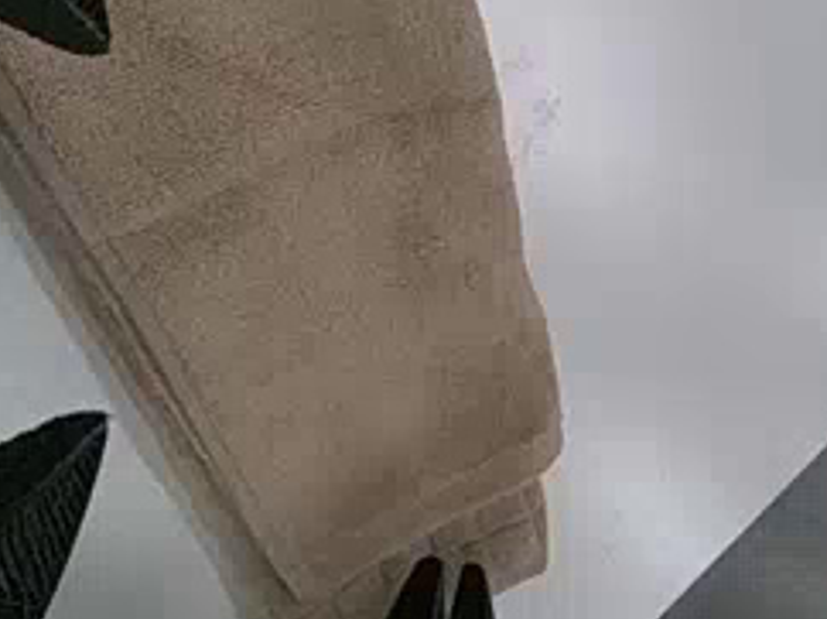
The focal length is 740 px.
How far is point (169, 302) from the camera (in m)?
0.26
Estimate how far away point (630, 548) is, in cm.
54.7
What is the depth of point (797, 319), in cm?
57.5
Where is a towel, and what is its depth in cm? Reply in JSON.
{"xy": [322, 220], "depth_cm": 28.5}
